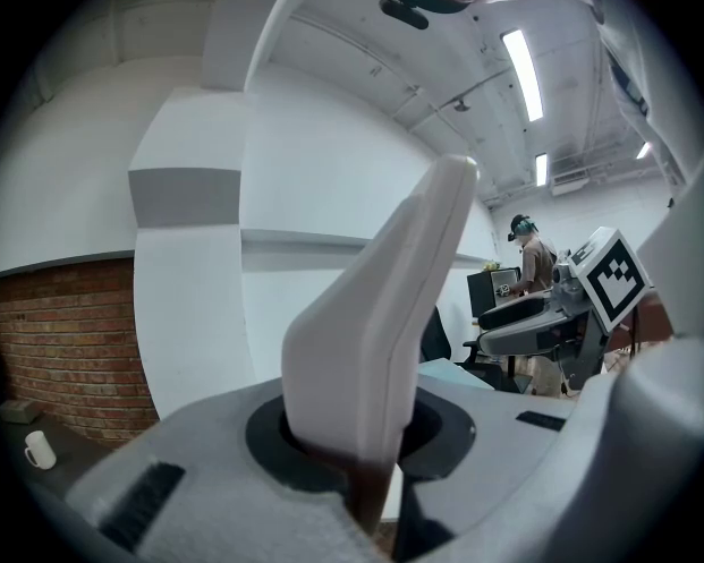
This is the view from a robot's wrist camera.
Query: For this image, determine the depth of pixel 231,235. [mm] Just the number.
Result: 565
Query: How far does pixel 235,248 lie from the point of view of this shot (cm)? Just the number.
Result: 56.8
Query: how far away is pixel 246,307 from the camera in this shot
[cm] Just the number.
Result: 72.5
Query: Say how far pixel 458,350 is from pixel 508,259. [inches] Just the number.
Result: 134.2
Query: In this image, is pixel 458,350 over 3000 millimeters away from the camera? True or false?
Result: False.
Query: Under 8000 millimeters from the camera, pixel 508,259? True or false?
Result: True.
